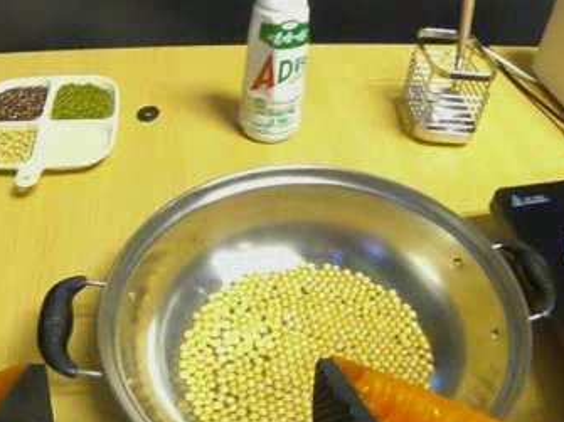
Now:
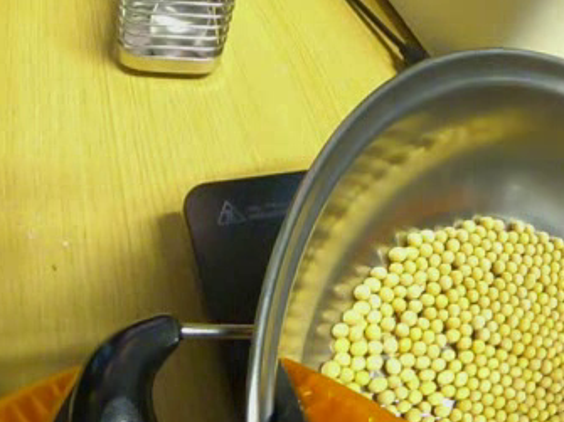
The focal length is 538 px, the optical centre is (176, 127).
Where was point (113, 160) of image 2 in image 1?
[431, 191]
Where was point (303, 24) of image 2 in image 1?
[509, 113]
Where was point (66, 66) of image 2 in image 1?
[378, 137]
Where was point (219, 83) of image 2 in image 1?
[472, 150]
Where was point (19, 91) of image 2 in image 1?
[360, 152]
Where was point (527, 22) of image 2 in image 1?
out of view
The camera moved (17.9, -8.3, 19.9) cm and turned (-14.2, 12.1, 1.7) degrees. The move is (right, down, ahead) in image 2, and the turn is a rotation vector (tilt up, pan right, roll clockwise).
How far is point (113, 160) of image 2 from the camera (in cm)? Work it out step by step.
Match in image 1: (431, 191)
Lens distortion: too large to triangulate
Estimated depth ≈ 32.1 cm
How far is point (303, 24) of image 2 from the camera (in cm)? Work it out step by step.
Match in image 1: (509, 113)
Lens distortion: too large to triangulate
Estimated depth ≈ 43.4 cm
